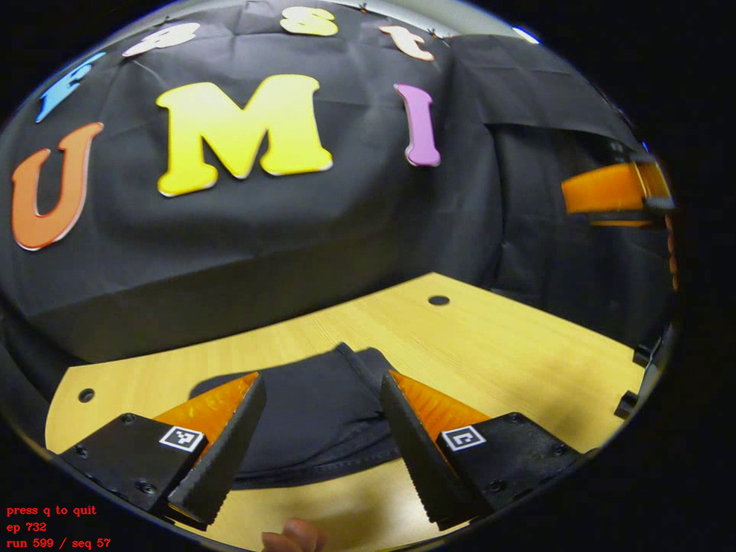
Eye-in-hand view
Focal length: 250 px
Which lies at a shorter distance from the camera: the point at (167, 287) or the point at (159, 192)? The point at (159, 192), by the look of it.
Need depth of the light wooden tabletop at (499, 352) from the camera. It's roughly 36.2 cm from the lens.
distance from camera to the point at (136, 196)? Its depth is about 25.5 cm.
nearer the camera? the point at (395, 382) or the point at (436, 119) The point at (395, 382) is the nearer one.
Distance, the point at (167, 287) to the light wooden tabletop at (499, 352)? Just about 59.9 cm.
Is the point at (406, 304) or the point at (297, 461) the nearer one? Going with the point at (297, 461).
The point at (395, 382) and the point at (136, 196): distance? roughly 47.9 cm
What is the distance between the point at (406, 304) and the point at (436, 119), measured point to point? Approximately 56.8 cm.
